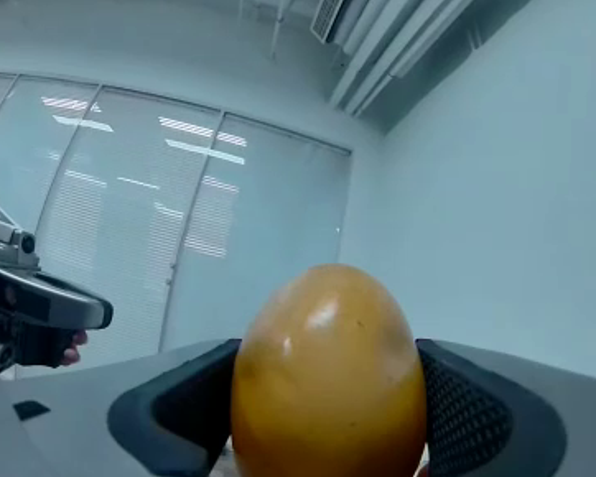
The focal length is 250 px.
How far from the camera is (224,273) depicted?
68.88 inches

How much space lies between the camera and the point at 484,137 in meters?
0.970

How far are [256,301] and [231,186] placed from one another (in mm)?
862

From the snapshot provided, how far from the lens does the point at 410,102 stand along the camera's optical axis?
5.778 ft

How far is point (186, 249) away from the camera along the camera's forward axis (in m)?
1.723

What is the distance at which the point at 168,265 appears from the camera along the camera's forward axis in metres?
1.680

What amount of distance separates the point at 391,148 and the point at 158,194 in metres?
1.911

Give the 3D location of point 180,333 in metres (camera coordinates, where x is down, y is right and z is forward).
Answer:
(0.653, -0.818, 1.634)

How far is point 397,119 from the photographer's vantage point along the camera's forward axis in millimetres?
1954

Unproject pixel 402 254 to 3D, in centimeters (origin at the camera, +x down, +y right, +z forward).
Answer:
(10.9, 67.9, 153.4)

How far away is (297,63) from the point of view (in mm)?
2084

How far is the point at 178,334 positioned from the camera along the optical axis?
1630mm

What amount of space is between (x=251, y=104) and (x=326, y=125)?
68.2 centimetres

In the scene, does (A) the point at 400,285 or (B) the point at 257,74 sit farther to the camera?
(B) the point at 257,74

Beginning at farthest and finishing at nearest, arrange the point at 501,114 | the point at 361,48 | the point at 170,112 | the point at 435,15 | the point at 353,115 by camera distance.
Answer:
the point at 353,115
the point at 170,112
the point at 361,48
the point at 435,15
the point at 501,114

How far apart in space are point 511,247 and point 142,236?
2146 millimetres

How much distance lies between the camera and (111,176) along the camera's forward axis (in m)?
1.672

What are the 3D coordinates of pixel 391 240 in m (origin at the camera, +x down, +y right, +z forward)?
(0.023, 0.668, 1.712)

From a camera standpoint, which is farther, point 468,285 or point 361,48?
point 361,48

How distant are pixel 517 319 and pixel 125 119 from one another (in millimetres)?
2761

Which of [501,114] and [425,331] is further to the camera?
[425,331]

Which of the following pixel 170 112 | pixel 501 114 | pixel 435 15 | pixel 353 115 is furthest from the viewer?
pixel 353 115

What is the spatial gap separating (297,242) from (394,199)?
80.9 cm
